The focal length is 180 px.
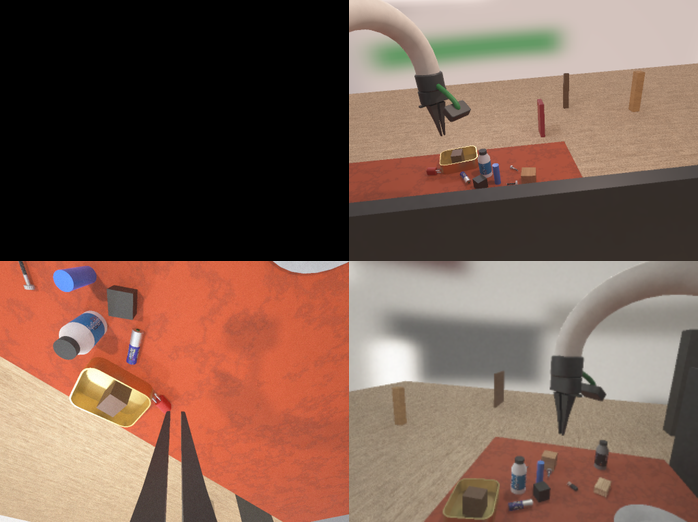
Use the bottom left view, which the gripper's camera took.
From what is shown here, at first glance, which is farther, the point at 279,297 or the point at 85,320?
the point at 279,297

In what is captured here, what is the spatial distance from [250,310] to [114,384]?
0.306m

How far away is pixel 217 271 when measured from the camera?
0.906 ft

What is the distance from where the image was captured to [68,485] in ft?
7.421

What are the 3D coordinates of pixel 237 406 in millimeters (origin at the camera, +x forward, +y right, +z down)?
(457, 164, 39)

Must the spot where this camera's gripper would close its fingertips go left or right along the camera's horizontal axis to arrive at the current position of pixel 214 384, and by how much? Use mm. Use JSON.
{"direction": "right", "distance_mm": 94}

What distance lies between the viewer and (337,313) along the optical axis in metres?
0.313

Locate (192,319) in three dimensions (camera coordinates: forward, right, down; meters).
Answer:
(0.322, 0.034, -0.133)

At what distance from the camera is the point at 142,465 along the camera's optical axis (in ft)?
6.373

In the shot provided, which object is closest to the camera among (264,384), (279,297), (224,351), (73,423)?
(279,297)

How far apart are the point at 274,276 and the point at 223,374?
19.3cm

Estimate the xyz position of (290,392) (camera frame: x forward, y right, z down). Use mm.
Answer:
(427, 282, 2)

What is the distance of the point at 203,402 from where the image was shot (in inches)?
17.71

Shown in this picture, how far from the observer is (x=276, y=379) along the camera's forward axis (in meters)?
0.404

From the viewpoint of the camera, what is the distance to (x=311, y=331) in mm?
333

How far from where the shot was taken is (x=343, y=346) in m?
0.352

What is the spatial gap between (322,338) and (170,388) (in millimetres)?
323

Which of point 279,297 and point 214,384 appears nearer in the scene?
point 279,297

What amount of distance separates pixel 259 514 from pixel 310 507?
70.3 cm

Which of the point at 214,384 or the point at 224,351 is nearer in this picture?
the point at 224,351

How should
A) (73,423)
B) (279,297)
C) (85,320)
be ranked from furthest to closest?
(73,423) > (279,297) > (85,320)

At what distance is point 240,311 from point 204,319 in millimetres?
64

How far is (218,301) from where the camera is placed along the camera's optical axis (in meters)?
0.303

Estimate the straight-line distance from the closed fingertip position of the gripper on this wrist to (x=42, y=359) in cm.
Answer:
38.8

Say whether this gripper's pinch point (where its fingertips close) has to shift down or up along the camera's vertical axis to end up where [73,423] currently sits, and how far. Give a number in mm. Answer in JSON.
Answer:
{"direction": "down", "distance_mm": 264}

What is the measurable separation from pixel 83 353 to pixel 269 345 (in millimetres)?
344

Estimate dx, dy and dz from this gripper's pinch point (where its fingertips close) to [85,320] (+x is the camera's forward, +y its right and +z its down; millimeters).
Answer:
(150, -141, -128)
